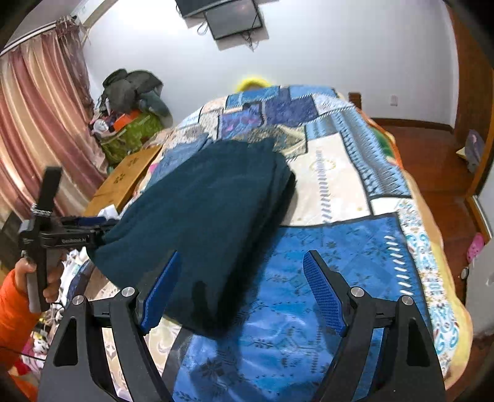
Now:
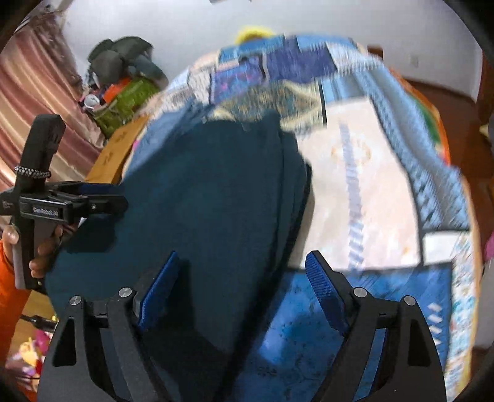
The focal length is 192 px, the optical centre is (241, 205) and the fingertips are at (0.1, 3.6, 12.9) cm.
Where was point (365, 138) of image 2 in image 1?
[333, 157]
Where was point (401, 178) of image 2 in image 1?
[354, 173]
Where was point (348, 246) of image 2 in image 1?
[321, 211]
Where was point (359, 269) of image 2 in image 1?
[330, 222]
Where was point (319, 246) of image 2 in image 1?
[303, 214]
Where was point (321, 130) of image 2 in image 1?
[303, 155]
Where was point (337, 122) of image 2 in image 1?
[315, 150]
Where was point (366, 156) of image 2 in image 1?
[332, 166]
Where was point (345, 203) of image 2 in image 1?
[318, 190]
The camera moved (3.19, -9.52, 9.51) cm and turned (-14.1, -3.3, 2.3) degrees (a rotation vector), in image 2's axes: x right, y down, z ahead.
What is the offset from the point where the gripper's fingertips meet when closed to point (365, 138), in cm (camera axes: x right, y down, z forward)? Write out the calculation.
Same point in image 1: (333, 157)
Lens distortion: too large to triangulate
Depth ~ 20.8 cm
Right of the camera ~ 16.8 cm
Down from the camera ~ -8.9 cm
Offset = (right, down, depth) - fingertips = (16.8, -8.9, 20.8) - (0.1, 3.6, 12.9) = (16.7, -12.5, 7.9) cm
Is that point where the fingertips would close? no
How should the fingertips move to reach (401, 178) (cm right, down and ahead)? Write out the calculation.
Same point in image 1: (354, 173)
Lens distortion: noticeable, but triangulation still works here
Without the rotation = (354, 173) rotated by (14.1, 3.3, -2.3) degrees = (377, 113)
Shift in y = 113 - 178 = -65 px
Pixels from centre = 113 - 205 = -92 px
Depth = (focal length * move down - pixels from centre * move ahead) / shift = (192 * (-9.52) - (-92) * 9.51) / (-65) = (-1827.84 - (-874.92)) / (-65) = -952.92 / (-65) = 14.7 cm
Right of the camera ~ 16.8 cm
Down from the camera ~ -2.8 cm
Offset = (right, down, depth) - fingertips = (16.8, -2.8, 14.7) - (0.1, 3.6, 12.9) = (16.7, -6.4, 1.8) cm
Is that point where the fingertips would close? no
